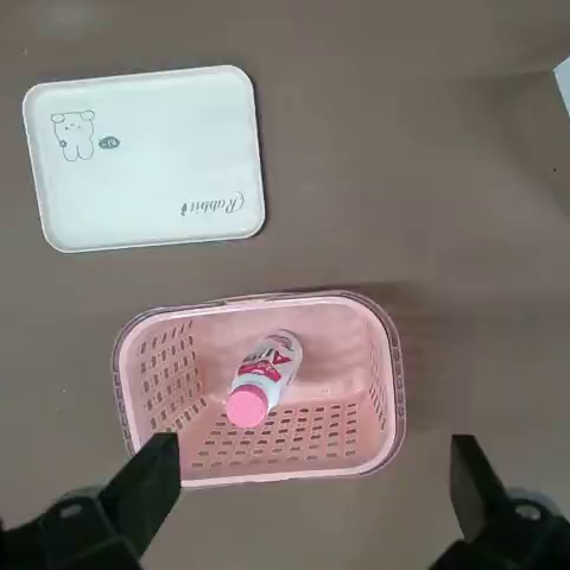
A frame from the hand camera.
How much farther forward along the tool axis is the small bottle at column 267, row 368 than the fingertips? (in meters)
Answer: Roughly 0.327 meters
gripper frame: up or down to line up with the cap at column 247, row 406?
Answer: Down
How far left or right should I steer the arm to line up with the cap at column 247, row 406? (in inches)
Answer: Left by 3.5 inches
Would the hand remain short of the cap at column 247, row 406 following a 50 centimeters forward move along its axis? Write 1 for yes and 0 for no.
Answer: 0
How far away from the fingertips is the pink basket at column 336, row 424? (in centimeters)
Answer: Roughly 44.4 centimeters
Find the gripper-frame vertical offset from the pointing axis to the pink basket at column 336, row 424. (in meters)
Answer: Down by 0.171 meters
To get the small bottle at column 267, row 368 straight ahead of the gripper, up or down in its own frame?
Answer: Down
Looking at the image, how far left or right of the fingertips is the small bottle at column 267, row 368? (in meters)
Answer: Left by 0.077 meters
